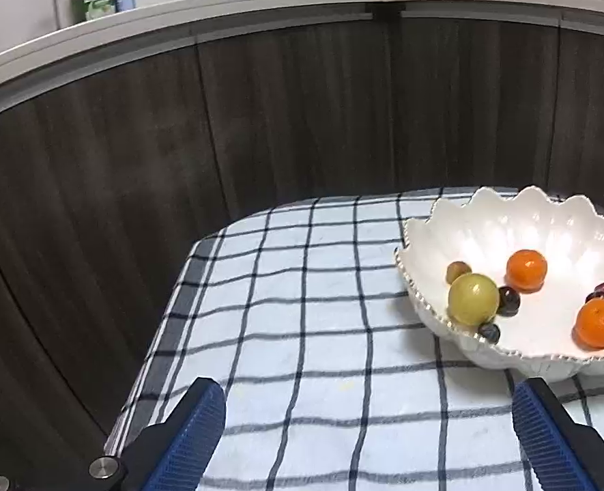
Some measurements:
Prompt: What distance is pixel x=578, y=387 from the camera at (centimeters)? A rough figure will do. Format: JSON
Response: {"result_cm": 28}

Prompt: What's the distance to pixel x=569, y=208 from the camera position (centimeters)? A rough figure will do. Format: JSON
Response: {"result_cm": 42}

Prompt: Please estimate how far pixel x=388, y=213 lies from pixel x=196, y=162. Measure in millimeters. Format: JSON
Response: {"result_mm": 320}

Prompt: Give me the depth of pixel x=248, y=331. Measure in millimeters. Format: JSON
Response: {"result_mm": 406}

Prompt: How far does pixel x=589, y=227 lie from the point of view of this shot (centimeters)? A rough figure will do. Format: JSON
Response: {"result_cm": 40}

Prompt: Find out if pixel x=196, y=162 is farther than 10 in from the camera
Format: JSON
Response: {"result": true}

